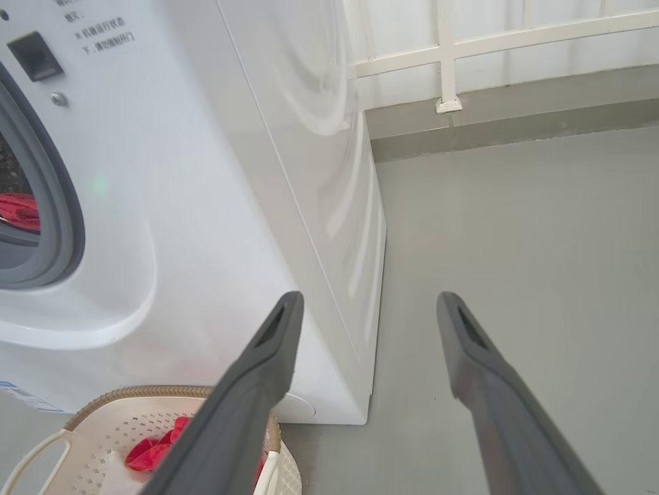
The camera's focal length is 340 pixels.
Q: What is the distance between the camera and the low grey kerb at (572,117)?
A: Roughly 86.5 cm from the viewpoint.
Q: Give me the depth of pixel (517,73).
A: 108.9 cm from the camera.
Q: Which is closer: pixel (533,255), pixel (400,459)?
A: Pixel (400,459) is closer.
Q: Estimate the camera's range to pixel (375,306).
A: Looks like 55.8 cm.
Q: In this picture, how far from the camera is pixel (83,86)?
A: Estimated at 20.7 cm.
